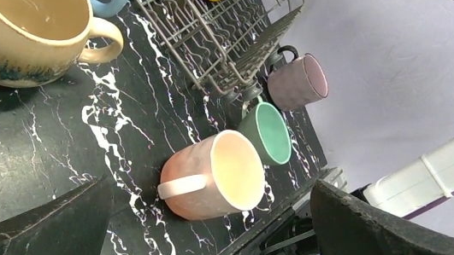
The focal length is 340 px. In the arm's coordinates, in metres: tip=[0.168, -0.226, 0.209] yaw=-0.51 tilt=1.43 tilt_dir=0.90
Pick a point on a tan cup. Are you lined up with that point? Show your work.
Tan cup: at (30, 49)
Spot straight below the gripper: (30, 242)
Gap right in the image ≈ -0.061 m
Gap up in the image ≈ 0.110 m
Image right, in the arm's axes = (cos(yaw), sin(yaw)) = (cos(-0.51), sin(-0.51)) = (0.873, -0.488)
Image up, in the arm's axes = (-sin(yaw), cos(yaw)) = (0.488, 0.873)
Move = gap right × image right + gap up × image up = -0.061 × (0.873, -0.488) + 0.110 × (0.488, 0.873) = (0.000, 0.126) m
Target = tip + move = (0.168, -0.226) + (0.000, 0.126) = (0.168, -0.100) m
Distance to move = √(0.000² + 0.126²) = 0.126 m
Lined up (within 0.02 m)? 0.126 ≥ 0.02, so no
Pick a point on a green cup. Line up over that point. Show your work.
Green cup: at (269, 132)
Spot straight below the gripper: (30, 242)
Gap right in the image ≈ 0.294 m
Gap up in the image ≈ 0.207 m
Image right, in the arm's axes = (cos(yaw), sin(yaw)) = (cos(-0.51), sin(-0.51)) = (0.873, -0.488)
Image up, in the arm's axes = (-sin(yaw), cos(yaw)) = (0.488, 0.873)
Move = gap right × image right + gap up × image up = 0.294 × (0.873, -0.488) + 0.207 × (0.488, 0.873) = (0.358, 0.037) m
Target = tip + move = (0.168, -0.226) + (0.358, 0.037) = (0.526, -0.189) m
Distance to move = √(0.358² + 0.037²) = 0.360 m
Lined up before moving (within 0.02 m)? 0.360 ≥ 0.02, so no
